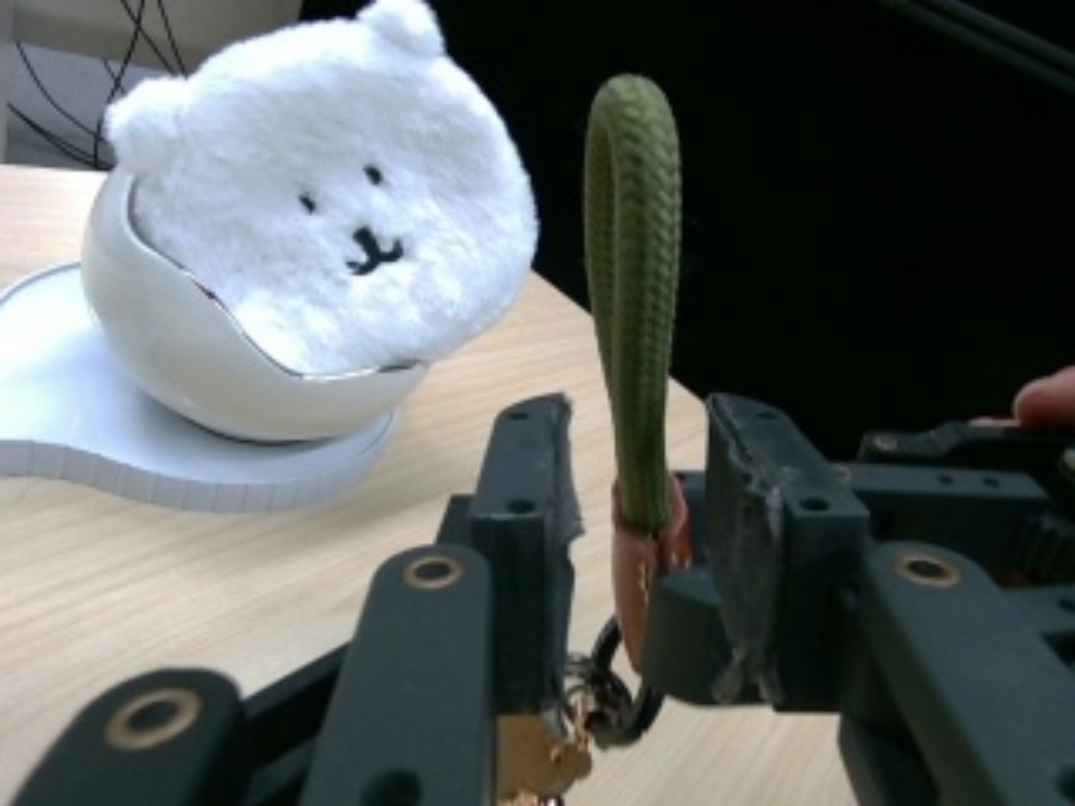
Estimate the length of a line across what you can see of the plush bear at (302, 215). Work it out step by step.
True span ≈ 12.6 cm
Opposite edges: (182, 265), (505, 133)
Span in pixels = sqrt((505 - 182)^2 + (265 - 133)^2) = 349 px
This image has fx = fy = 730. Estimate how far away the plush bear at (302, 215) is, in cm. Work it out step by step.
Depth = focal length * true span / span in pixels = 730 * 12.6 / 349 = 26.4 cm
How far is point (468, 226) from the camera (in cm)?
28.6
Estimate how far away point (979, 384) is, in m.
0.853
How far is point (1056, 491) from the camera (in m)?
0.156
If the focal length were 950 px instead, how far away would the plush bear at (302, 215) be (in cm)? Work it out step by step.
Depth = focal length * true span / span in pixels = 950 * 12.6 / 349 = 34.3 cm
